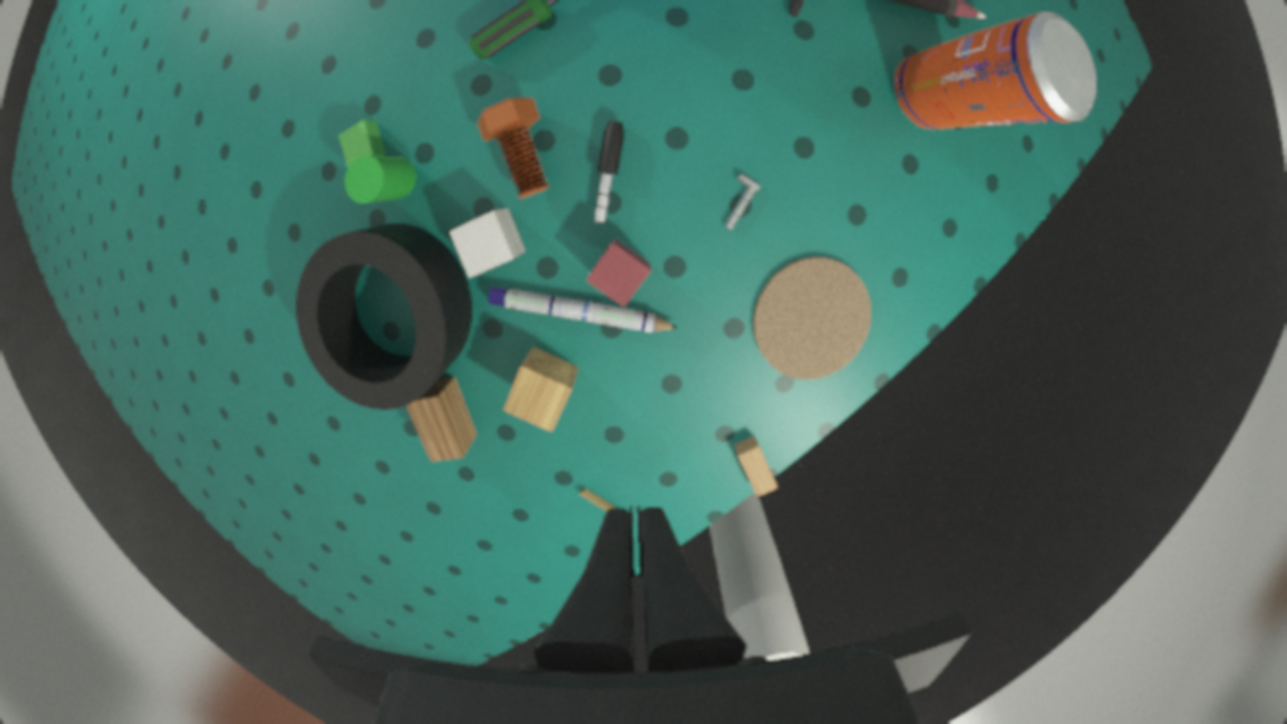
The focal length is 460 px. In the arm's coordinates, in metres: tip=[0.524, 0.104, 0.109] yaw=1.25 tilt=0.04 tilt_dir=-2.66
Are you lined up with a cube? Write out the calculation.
Cube: pixel (620, 272)
Going straight down, the gripper lands at: (637, 322)
Offset right in the image ≈ -0.008 m
Offset up in the image ≈ 0.034 m
Image right, in the arm's axes = (cos(yaw), sin(yaw)) = (cos(1.25), sin(1.25)) = (0.315, 0.949)
Image up, in the arm's axes = (-sin(yaw), cos(yaw)) = (-0.949, 0.315)
Move = offset right · image right + offset up · image up = -0.008 · (0.315, 0.949) + 0.034 · (-0.949, 0.315) = (-0.035, 0.003) m
Target = tip + move = (0.524, 0.104) + (-0.035, 0.003) = (0.489, 0.107) m
Length of the move = √((-0.035)² + 0.003²) = 0.035 m
Lined up (within 0.02 m)? 0.035 ≥ 0.02, so no
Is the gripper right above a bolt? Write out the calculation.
Bolt: pixel (515, 141)
Going straight down, the gripper lands at: (637, 322)
Offset right in the image ≈ -0.066 m
Offset up in the image ≈ 0.112 m
Image right, in the arm's axes = (cos(yaw), sin(yaw)) = (cos(1.25), sin(1.25)) = (0.315, 0.949)
Image up, in the arm's axes = (-sin(yaw), cos(yaw)) = (-0.949, 0.315)
Move = offset right · image right + offset up · image up = -0.066 · (0.315, 0.949) + 0.112 · (-0.949, 0.315) = (-0.127, -0.027) m
Target = tip + move = (0.524, 0.104) + (-0.127, -0.027) = (0.397, 0.077) m
Length of the move = √((-0.127)² + (-0.027)²) = 0.130 m
Lined up (within 0.02 m)? 0.130 ≥ 0.02, so no
